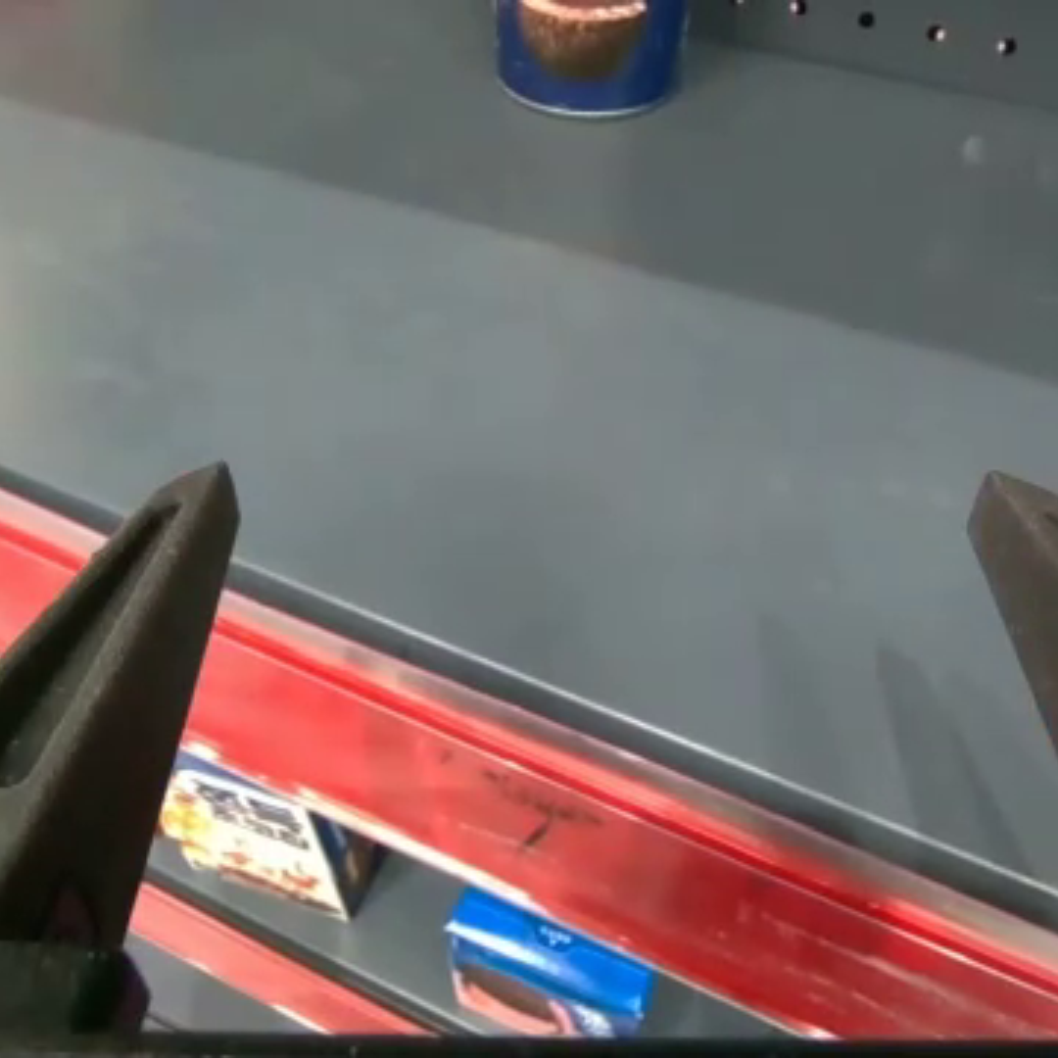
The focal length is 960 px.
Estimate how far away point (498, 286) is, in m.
0.267
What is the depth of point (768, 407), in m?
0.242
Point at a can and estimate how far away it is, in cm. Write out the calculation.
Pixel: (589, 54)
Endpoints: (498, 58), (677, 58)
Size in pixels = 677 - 498 = 179 px
Actual size ≈ 6.1 cm
Distance from the camera = focal length · actual size / size in pixels = 960 · 6.1 / 179 = 32.7 cm
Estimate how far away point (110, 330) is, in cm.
24.9
